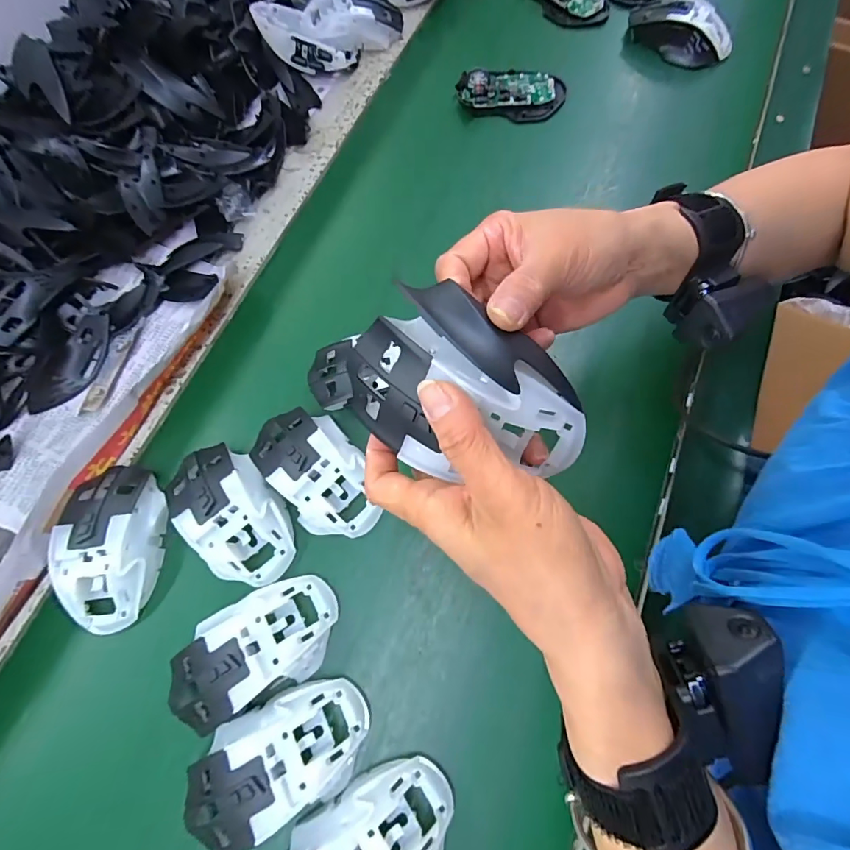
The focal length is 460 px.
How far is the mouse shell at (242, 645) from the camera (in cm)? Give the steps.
Endpoints: (168, 698), (337, 603)
Real span ≈ 13.1 cm
Span in the image = √((337 - 168)² + (698 - 603)²) = 194 px
Distance from the camera = focal length × real span / span in the image = 460 × 13.1 / 194 = 31.1 cm
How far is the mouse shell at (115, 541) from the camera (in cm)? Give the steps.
Endpoints: (109, 469), (109, 636)
Real span ≈ 12.4 cm
Span in the image = 636 - 469 = 167 px
Distance from the camera = focal length × real span / span in the image = 460 × 12.4 / 167 = 34.2 cm
